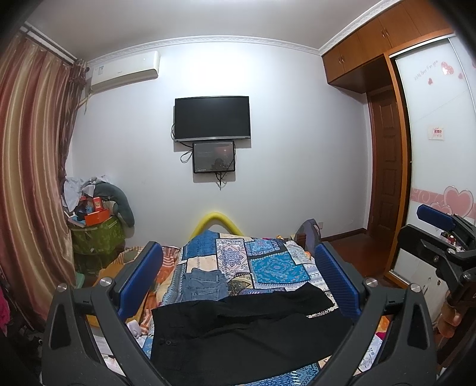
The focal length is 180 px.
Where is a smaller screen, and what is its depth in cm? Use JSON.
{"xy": [213, 157], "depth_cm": 166.9}
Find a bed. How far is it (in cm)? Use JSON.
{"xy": [277, 267], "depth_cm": 83.6}
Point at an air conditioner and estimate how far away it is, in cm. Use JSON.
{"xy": [125, 71], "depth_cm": 130.7}
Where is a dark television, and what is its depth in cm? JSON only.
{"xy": [212, 118], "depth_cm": 160.8}
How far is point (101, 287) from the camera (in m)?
0.07
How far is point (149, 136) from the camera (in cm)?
160.4
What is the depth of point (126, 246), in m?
1.73
